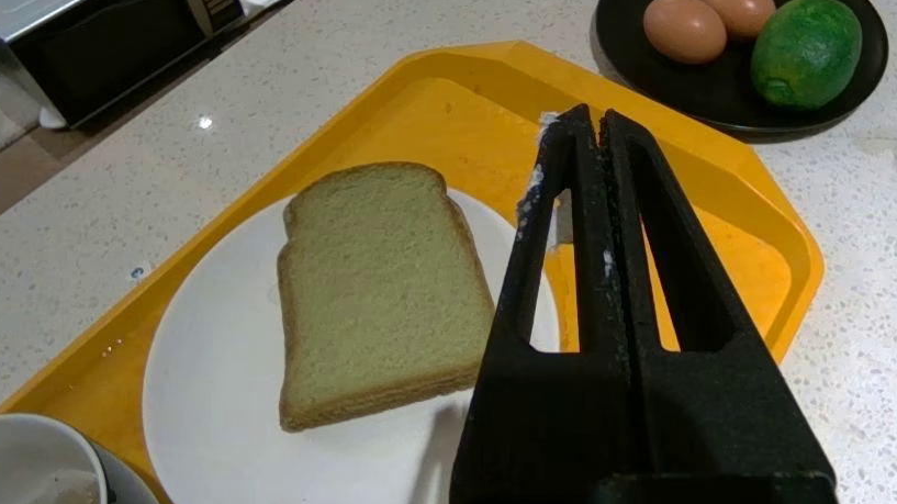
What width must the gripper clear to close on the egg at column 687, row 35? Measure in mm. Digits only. 58
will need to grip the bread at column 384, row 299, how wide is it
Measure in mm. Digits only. 104
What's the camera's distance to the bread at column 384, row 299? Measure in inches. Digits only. 14.5
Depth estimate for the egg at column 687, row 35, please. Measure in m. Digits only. 0.482
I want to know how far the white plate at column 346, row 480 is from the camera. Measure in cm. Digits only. 33.1
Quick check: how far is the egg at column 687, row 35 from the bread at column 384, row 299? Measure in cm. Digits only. 26.4
